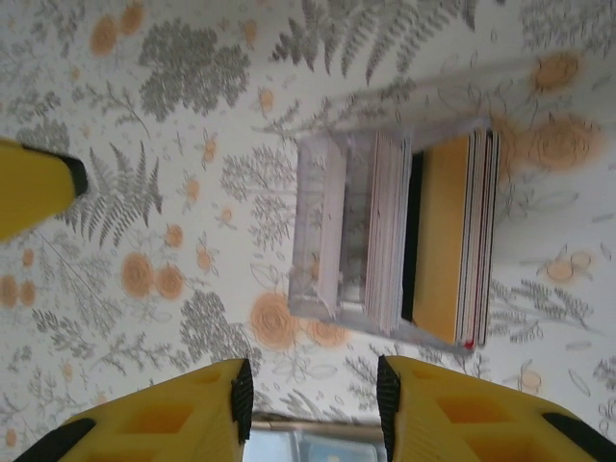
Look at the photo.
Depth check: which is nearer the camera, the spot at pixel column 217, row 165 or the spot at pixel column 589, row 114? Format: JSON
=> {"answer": "spot at pixel column 589, row 114"}
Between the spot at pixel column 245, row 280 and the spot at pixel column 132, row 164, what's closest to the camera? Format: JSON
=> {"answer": "spot at pixel column 245, row 280"}
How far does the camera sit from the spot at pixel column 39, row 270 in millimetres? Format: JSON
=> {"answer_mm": 403}
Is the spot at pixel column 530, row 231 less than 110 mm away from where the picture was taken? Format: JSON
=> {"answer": false}
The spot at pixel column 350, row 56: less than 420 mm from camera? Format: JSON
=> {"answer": true}
